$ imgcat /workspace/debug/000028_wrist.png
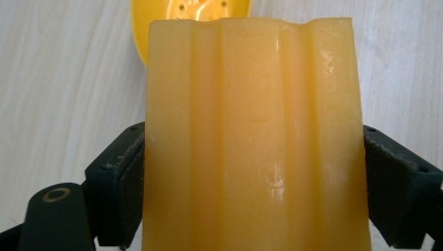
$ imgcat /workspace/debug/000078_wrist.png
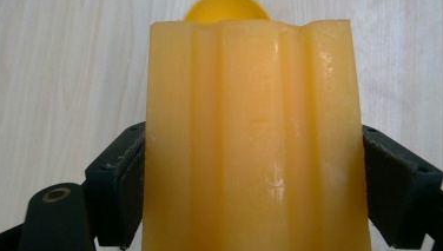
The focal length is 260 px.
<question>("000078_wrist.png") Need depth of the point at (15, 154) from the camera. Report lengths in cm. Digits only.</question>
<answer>24</answer>
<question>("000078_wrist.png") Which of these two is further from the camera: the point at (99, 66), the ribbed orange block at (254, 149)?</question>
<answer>point at (99, 66)</answer>
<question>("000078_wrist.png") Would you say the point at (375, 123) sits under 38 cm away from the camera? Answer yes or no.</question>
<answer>yes</answer>
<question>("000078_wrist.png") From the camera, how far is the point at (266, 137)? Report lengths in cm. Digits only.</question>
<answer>8</answer>
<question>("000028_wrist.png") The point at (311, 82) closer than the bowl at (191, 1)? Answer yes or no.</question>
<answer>yes</answer>
